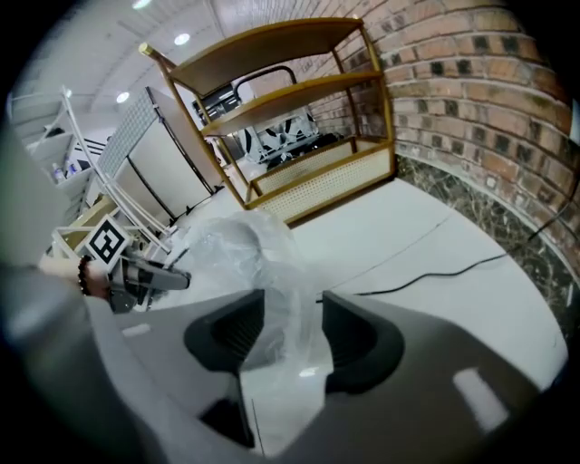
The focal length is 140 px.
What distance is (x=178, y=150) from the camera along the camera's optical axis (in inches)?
50.81

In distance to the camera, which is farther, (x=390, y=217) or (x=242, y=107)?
(x=390, y=217)

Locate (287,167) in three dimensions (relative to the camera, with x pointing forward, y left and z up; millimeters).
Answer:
(677, 22, 312)

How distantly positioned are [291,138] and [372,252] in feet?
3.890

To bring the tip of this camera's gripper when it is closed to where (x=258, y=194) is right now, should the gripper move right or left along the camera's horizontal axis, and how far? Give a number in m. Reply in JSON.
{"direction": "left", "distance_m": 0.171}

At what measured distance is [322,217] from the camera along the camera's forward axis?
0.547 m

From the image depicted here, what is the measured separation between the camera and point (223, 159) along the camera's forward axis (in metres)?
4.213

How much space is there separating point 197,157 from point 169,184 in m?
0.563

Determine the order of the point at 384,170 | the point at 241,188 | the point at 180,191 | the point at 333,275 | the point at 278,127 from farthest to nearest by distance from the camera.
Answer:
the point at 180,191 > the point at 241,188 > the point at 278,127 > the point at 384,170 > the point at 333,275

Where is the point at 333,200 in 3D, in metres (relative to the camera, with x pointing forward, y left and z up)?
(0.519, -0.161, 0.105)

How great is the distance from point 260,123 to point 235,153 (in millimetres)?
4168

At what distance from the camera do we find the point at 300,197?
0.485m

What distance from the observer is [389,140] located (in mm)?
431

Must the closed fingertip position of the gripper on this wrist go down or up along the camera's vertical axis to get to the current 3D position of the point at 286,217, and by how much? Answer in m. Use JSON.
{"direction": "up", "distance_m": 0.089}

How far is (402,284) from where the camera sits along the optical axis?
10.36 inches

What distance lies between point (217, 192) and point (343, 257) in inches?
76.87

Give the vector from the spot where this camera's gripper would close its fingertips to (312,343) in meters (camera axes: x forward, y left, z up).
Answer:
(0.154, -0.054, -0.214)

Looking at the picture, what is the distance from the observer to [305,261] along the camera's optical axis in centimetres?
43.4

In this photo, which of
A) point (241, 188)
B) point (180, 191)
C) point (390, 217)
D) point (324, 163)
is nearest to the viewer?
point (390, 217)

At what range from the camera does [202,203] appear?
1.746m

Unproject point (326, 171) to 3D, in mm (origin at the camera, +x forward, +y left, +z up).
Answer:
(450, -121, 194)

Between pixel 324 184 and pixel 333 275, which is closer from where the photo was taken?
pixel 333 275

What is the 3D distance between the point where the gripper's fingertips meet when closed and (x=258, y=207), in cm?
40.0

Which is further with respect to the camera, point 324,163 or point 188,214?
point 188,214

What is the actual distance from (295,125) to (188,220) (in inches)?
63.88

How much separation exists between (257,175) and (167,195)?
1.481 metres

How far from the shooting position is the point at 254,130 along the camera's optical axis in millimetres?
983
